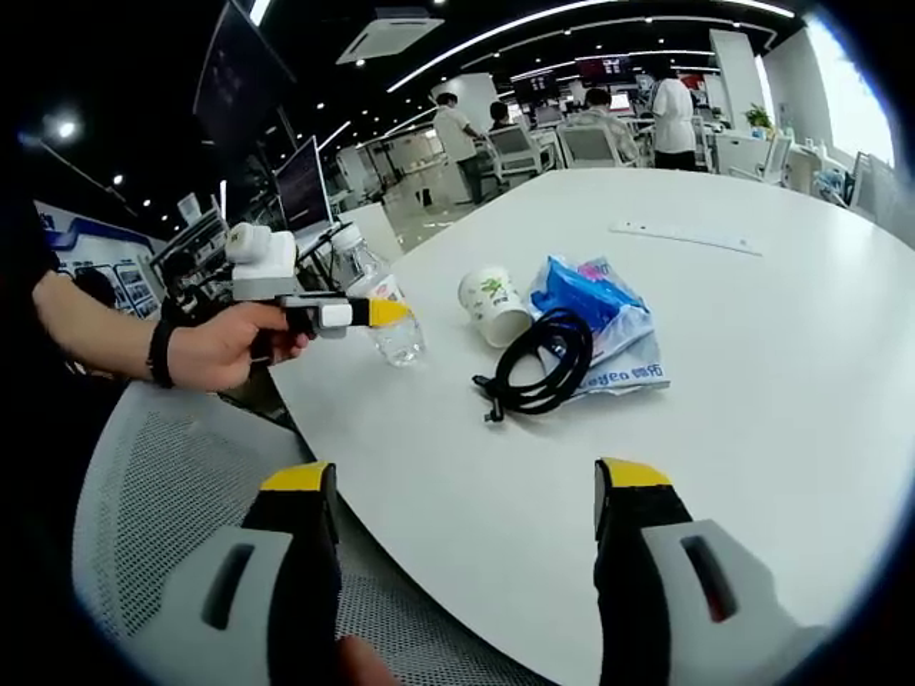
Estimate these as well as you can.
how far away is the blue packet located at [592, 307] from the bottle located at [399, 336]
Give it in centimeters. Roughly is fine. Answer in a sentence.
The straight-line distance between the bottle located at [399, 336] and the blue packet located at [592, 307] is 20 centimeters.
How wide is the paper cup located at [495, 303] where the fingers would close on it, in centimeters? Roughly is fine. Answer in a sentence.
The physical width of the paper cup located at [495, 303] comes out to 6 centimeters.
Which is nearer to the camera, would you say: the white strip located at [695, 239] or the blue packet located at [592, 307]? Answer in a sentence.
Comparing the white strip located at [695, 239] and the blue packet located at [592, 307], the smaller distance from the camera belongs to the blue packet.
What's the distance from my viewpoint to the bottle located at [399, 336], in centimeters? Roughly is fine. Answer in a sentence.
The bottle located at [399, 336] lies at roughly 32 centimeters from the camera.
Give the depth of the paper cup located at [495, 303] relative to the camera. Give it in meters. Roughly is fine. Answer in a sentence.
In this image, the depth of the paper cup located at [495, 303] is roughly 0.31 meters.
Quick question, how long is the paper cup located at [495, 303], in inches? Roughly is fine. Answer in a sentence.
Along its longest axis, the paper cup located at [495, 303] measures 4 inches.
